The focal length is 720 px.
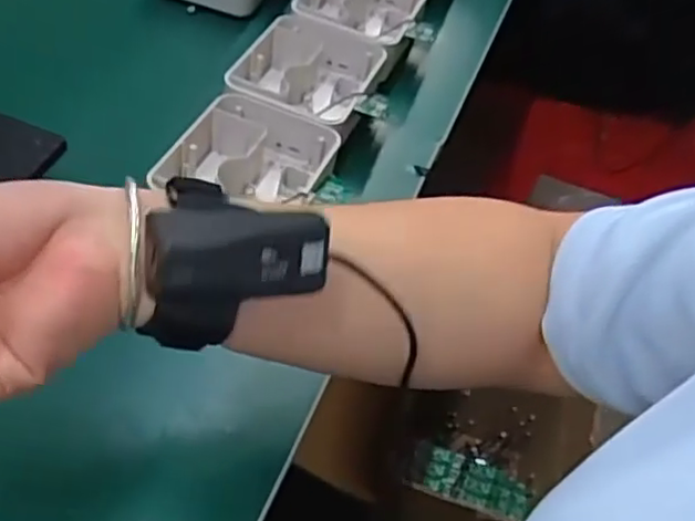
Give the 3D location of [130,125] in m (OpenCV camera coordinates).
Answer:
(-0.227, -0.138, 0.736)

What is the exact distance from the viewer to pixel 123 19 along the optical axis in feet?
2.235

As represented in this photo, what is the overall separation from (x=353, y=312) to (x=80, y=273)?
0.366 feet

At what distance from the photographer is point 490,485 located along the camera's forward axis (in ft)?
3.480

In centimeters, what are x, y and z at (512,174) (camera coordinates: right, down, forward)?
(24.9, -12.9, 118.9)

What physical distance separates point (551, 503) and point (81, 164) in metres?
0.624

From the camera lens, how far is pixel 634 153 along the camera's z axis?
42.30 inches

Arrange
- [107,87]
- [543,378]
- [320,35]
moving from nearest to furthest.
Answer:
[543,378], [320,35], [107,87]

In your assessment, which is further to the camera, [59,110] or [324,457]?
[324,457]

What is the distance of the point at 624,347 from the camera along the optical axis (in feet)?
1.086

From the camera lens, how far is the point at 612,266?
0.334m

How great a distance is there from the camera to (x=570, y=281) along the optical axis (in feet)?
1.146

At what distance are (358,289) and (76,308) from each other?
0.369 ft

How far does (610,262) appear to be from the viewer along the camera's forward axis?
33.6cm

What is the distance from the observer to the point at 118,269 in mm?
279

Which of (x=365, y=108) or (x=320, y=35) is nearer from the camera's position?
(x=365, y=108)

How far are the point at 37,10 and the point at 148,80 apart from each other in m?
0.119

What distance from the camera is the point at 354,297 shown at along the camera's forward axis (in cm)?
29.6

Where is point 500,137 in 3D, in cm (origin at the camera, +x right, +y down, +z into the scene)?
(22.5, -18.2, 116.8)

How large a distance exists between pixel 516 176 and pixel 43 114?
741mm

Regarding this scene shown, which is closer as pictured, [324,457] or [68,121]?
[68,121]

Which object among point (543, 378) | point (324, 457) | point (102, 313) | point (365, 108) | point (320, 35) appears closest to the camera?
point (102, 313)

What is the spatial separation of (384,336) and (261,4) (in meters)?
0.459
